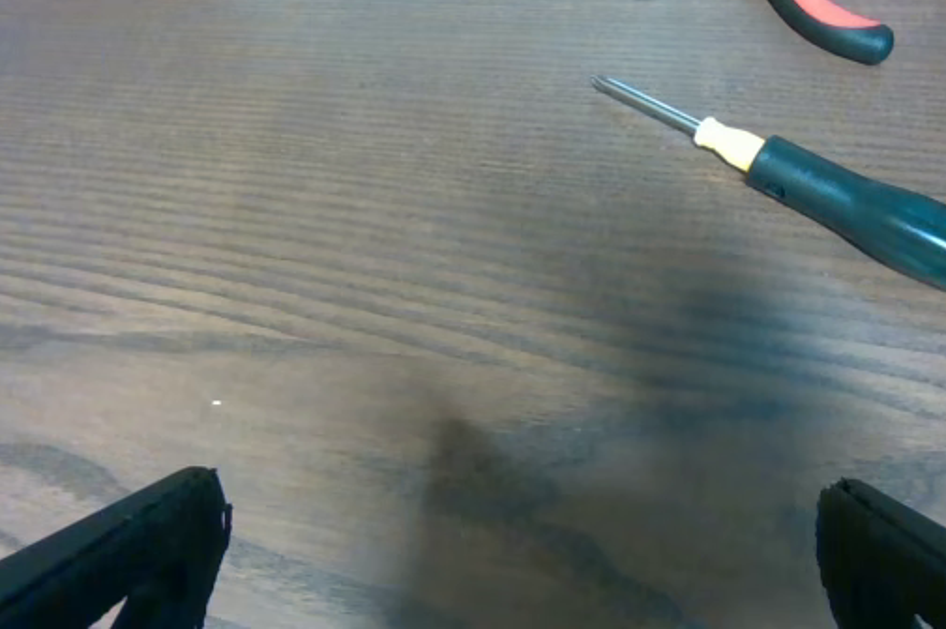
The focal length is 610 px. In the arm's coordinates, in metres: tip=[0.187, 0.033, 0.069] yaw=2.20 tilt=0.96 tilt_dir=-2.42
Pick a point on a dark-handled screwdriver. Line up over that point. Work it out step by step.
Dark-handled screwdriver: pixel (898, 225)
Spot straight below the gripper: (559, 558)
Error right in the picture ≈ 0.105 m
Error up in the picture ≈ 0.090 m
Picture right, in the arm's axes = (cos(yaw), sin(yaw)) = (cos(2.20), sin(2.20)) = (-0.589, 0.808)
Picture up, in the arm's axes = (-sin(yaw), cos(yaw)) = (-0.808, -0.589)
Move = error right × picture right + error up × picture up = 0.105 × (-0.589, 0.808) + 0.090 × (-0.808, -0.589) = (-0.135, 0.032) m
New position = tip + move = (0.187, 0.033) + (-0.135, 0.032) = (0.052, 0.065) m
Length of the move = √((-0.135)² + 0.032²) = 0.139 m
Lined up already (within 0.02 m)? 0.139 ≥ 0.02, so no
